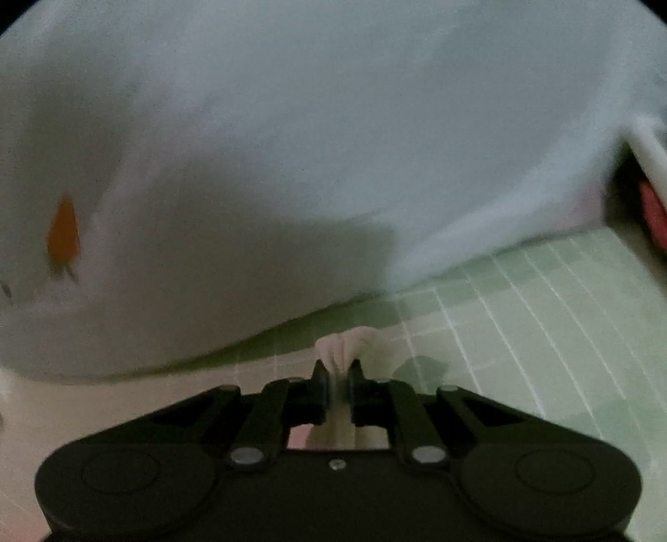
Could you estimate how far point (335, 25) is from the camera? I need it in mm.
115 millimeters.

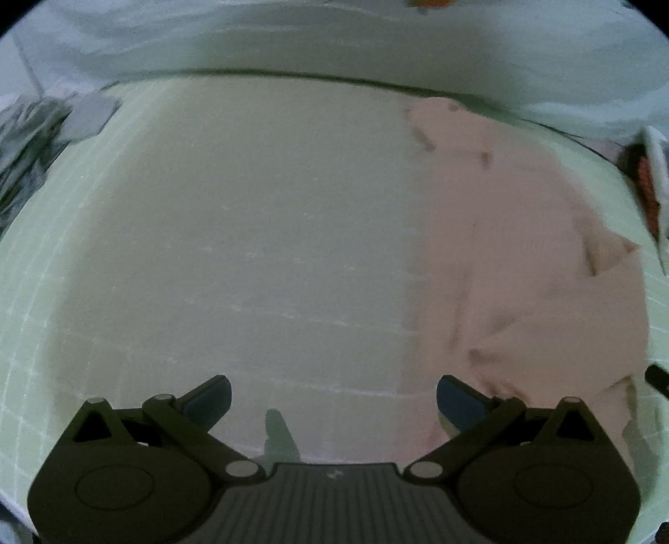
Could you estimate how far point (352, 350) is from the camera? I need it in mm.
196 millimeters.

